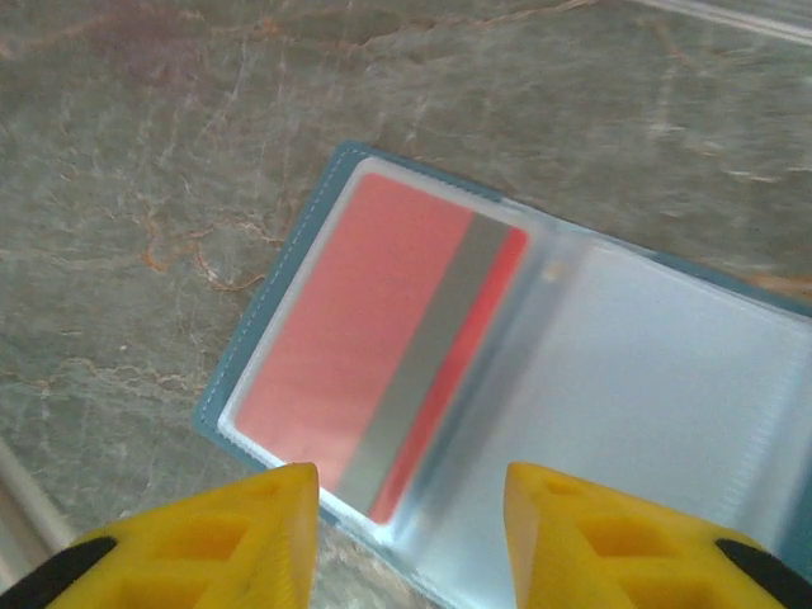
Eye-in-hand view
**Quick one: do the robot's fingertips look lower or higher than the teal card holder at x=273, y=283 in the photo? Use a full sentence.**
The robot's fingertips are lower in the photo.

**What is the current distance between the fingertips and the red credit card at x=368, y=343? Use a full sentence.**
The red credit card at x=368, y=343 sits 5.2 cm from the gripper's fingertips.

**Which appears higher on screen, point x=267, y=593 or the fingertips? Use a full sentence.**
In the image, the fingertips appear higher than point x=267, y=593.

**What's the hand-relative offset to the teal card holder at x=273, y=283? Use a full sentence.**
To touch the teal card holder at x=273, y=283, the robot must shift its gripper 4.5 cm to the left, 0.7 cm up and 7.8 cm forward.

